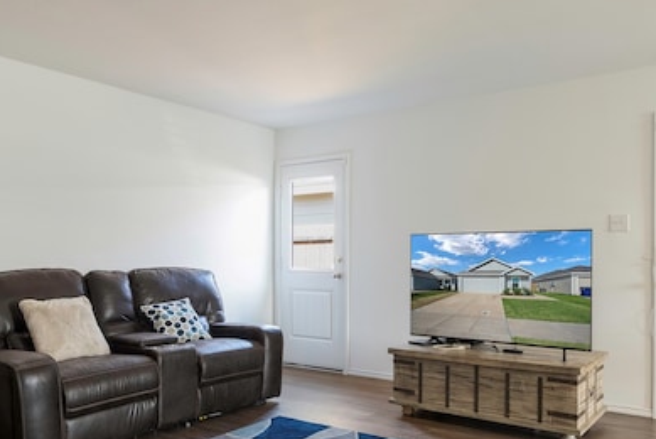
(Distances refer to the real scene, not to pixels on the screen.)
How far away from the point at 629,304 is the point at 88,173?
407 centimetres

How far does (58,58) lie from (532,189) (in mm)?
3480

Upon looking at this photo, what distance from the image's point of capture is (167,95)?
15.8 feet

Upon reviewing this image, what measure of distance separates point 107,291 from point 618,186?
3678mm

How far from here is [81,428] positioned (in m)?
3.02

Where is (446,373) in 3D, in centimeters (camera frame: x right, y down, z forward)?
(79, 103, 365)

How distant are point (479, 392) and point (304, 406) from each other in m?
1.31

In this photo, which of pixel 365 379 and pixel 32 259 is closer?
pixel 32 259

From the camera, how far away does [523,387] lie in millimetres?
3312

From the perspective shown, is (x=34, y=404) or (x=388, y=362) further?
(x=388, y=362)

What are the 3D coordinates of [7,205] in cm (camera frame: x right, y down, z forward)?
(-215, -8, 396)

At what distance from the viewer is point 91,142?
14.6 ft

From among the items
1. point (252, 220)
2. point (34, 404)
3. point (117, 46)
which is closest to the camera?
point (34, 404)

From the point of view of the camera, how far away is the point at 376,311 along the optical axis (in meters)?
5.05

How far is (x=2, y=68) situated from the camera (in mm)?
3989

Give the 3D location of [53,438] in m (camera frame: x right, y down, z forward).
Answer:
(-1.40, 1.12, 2.89)

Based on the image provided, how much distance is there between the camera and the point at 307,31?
3.39 meters

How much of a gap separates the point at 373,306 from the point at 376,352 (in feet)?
1.36

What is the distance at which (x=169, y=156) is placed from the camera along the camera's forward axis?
4.98 meters

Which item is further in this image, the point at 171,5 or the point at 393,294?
the point at 393,294

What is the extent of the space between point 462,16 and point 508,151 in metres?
1.55

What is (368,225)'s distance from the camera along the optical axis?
518 cm

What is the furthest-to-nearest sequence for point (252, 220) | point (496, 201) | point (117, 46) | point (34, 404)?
point (252, 220)
point (496, 201)
point (117, 46)
point (34, 404)
